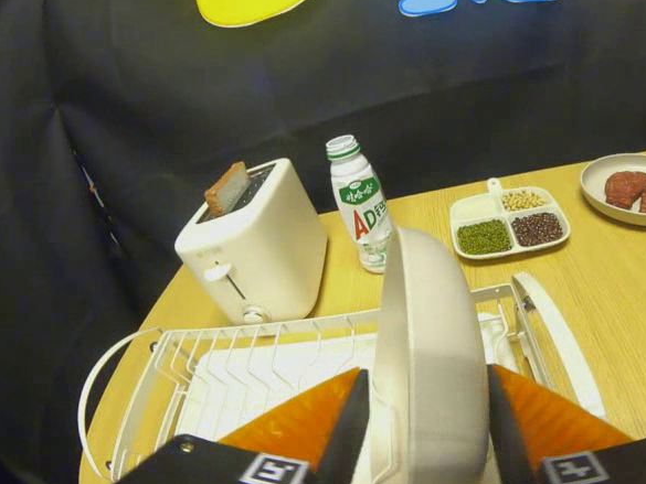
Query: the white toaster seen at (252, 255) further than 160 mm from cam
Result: Yes.
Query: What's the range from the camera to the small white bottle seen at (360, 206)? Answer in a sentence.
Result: Relative to the camera, the small white bottle seen at (360, 206) sits at a depth of 412 mm.
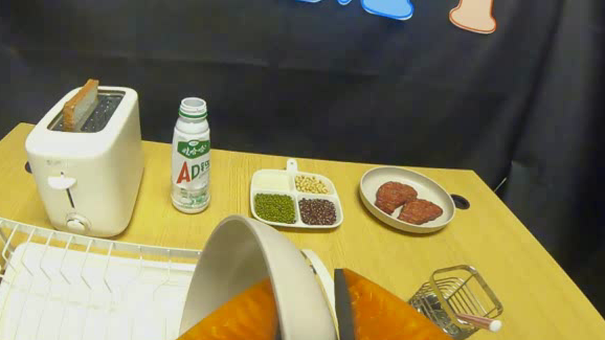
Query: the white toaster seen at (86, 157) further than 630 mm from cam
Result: No.
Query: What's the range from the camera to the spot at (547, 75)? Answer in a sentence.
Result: Relative to the camera, the spot at (547, 75) sits at a depth of 846 mm.
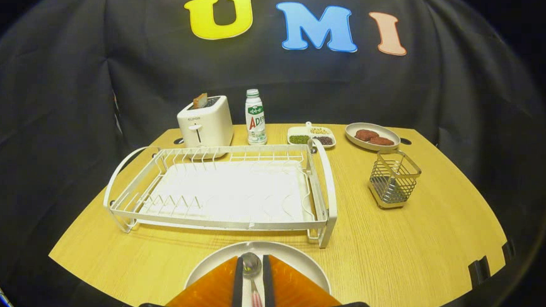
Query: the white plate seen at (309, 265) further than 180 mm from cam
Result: Yes.
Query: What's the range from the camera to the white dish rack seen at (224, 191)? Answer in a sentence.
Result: Relative to the camera, the white dish rack seen at (224, 191) sits at a depth of 433 mm.
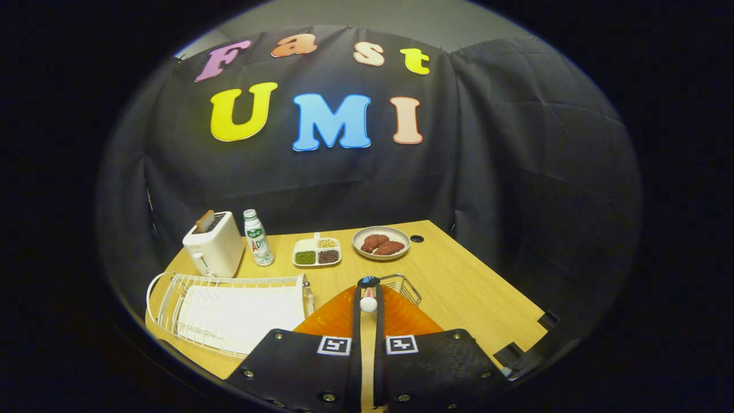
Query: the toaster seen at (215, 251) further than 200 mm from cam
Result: Yes.
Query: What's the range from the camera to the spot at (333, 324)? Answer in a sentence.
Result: Relative to the camera, the spot at (333, 324) sits at a depth of 85 mm.
